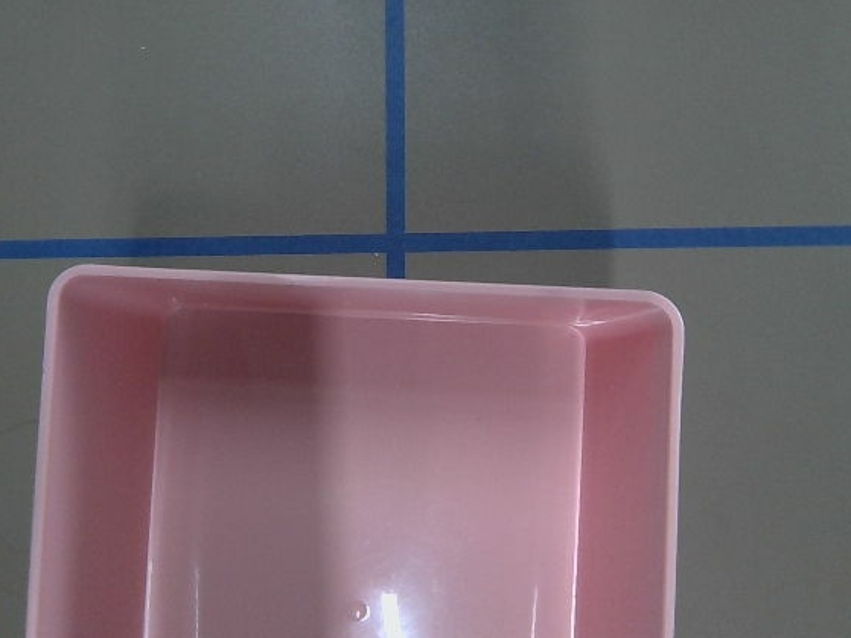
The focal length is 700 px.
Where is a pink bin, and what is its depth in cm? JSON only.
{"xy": [311, 478], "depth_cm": 36.9}
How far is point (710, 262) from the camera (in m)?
0.365
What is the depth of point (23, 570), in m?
0.380
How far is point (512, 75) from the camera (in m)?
0.374
